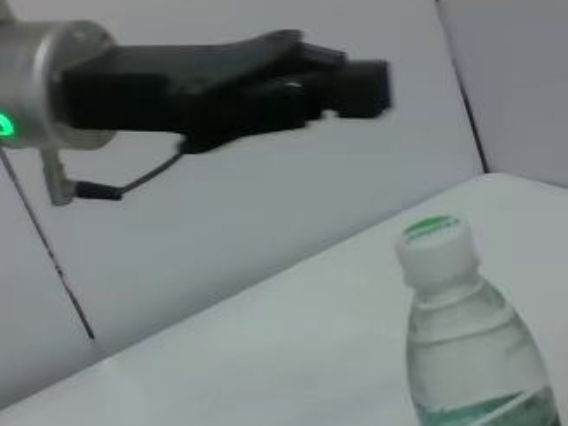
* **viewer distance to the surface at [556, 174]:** 36.2 inches
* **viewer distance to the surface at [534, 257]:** 31.8 inches
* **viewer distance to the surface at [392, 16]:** 37.9 inches
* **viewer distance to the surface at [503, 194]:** 37.4 inches
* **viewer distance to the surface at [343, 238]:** 39.1 inches
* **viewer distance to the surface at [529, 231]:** 33.7 inches
